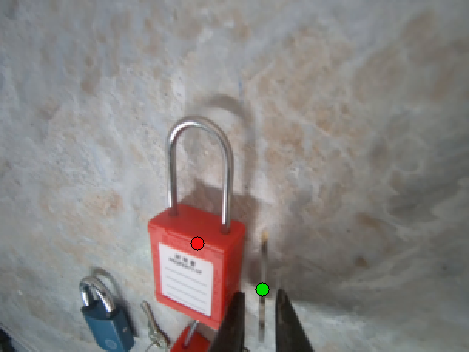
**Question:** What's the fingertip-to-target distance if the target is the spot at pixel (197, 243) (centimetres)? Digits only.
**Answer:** 4.0

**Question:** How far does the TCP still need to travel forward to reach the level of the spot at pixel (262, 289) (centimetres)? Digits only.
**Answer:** 0.8

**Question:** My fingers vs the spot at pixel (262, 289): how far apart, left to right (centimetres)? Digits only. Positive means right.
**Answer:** 0.5

